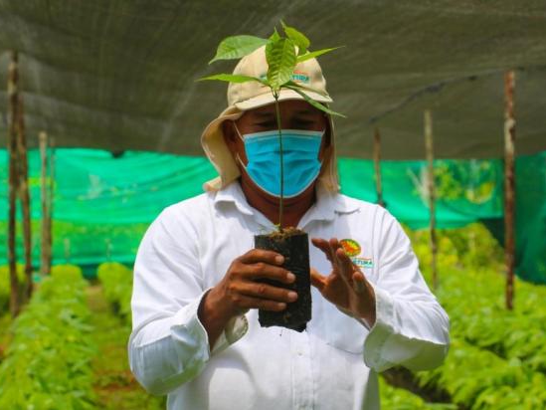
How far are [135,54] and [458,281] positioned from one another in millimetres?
7836

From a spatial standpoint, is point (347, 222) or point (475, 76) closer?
point (347, 222)

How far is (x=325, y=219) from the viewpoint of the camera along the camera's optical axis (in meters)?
1.93

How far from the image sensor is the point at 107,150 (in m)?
12.5

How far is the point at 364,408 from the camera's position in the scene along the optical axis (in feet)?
5.96

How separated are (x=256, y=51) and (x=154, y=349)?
78cm

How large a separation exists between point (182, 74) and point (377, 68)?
1.63 meters

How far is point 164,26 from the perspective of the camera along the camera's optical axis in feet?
15.4

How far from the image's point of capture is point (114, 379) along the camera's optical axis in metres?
6.92

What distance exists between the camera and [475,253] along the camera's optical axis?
16776mm

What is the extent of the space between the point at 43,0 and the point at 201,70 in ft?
5.27

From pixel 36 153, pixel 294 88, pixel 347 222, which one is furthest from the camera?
pixel 36 153

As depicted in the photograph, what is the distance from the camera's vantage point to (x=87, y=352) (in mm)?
6082

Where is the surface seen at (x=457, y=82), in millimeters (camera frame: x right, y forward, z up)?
(1806, 7161, 1199)

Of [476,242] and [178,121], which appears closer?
[178,121]

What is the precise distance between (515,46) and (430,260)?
11.9 metres

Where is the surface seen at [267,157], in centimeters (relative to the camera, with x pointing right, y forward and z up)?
(-2, 188, 12)

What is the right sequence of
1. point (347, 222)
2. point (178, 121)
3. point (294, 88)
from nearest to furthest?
point (294, 88), point (347, 222), point (178, 121)

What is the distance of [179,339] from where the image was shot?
1570 mm

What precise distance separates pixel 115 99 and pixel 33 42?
186 centimetres

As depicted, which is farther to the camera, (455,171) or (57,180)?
(455,171)

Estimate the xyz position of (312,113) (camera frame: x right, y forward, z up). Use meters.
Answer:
(0.10, 1.87, 0.23)

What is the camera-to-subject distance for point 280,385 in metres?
1.76
